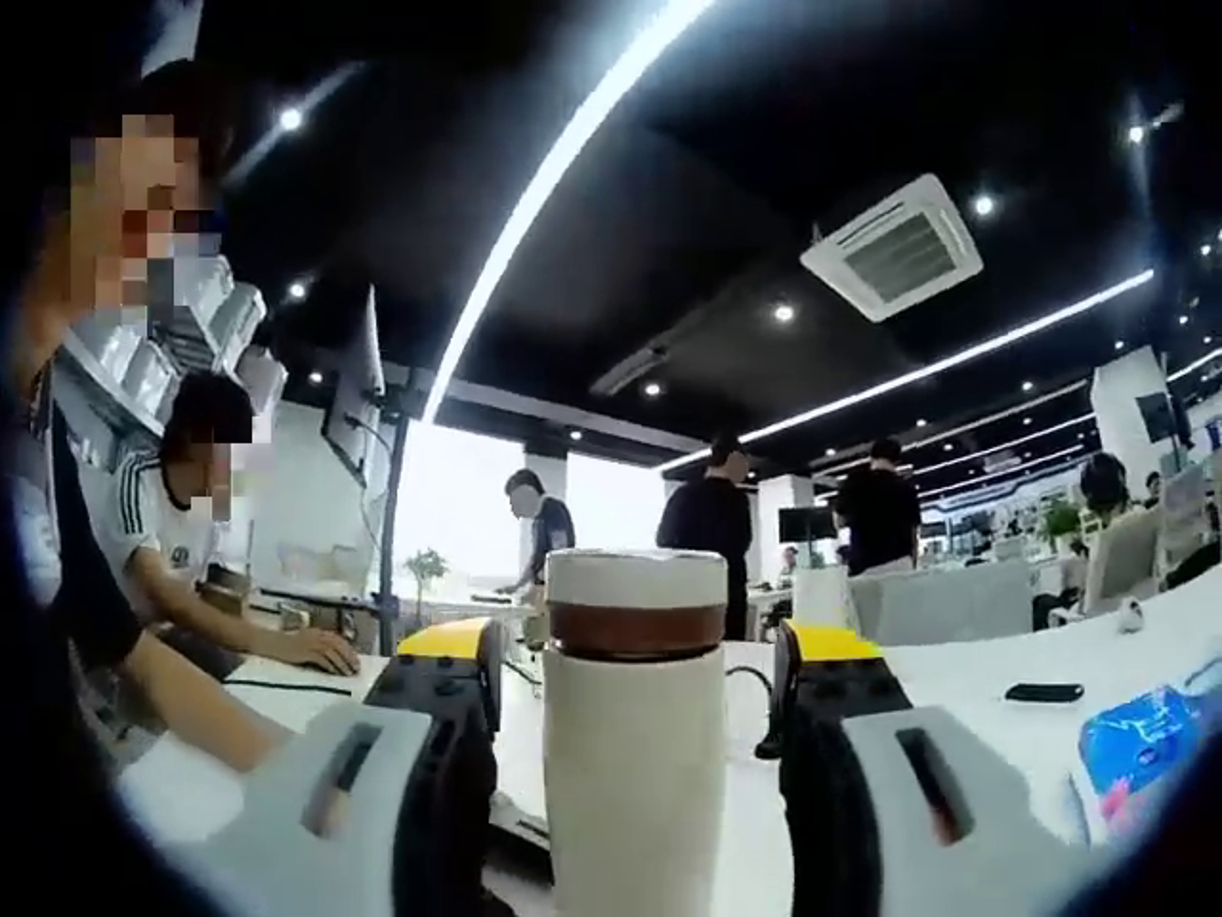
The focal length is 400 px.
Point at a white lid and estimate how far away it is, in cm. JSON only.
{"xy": [583, 577], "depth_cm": 11.2}
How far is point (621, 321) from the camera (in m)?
3.10
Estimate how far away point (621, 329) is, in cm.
319.0
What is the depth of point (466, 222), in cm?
207.7
